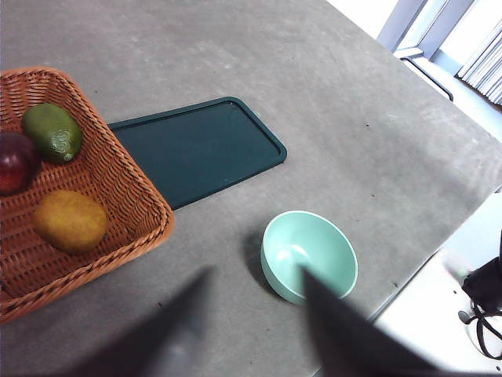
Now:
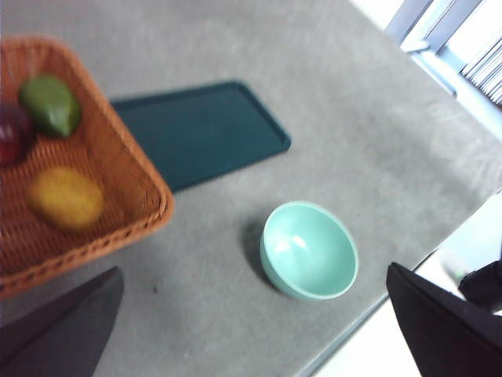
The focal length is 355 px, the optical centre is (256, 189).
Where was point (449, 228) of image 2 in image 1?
[449, 228]
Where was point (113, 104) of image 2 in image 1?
[111, 127]
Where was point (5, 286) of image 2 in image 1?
[17, 307]
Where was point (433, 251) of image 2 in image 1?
[435, 252]
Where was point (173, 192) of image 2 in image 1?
[173, 208]
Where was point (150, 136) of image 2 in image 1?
[150, 155]
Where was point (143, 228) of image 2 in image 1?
[145, 244]
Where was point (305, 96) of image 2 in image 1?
[299, 108]
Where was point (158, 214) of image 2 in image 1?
[160, 229]
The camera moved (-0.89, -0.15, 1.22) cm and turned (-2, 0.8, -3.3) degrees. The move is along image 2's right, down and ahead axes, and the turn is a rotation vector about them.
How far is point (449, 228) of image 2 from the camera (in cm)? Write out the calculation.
In image 1: (449, 228)
Lens distortion: small
Without the rotation = (449, 228) rotated by (2, -0.8, 3.3) degrees = (440, 226)
Parallax in x = 440 - 449 = -9 px, too small to triangulate
Depth ~ 61.1 cm
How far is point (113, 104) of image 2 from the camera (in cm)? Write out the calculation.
In image 1: (111, 127)
Lens distortion: small
Without the rotation = (111, 127) rotated by (2, -0.8, 3.3) degrees = (108, 105)
Parallax in x = 108 - 113 = -5 px, too small to triangulate
Depth ~ 48.3 cm
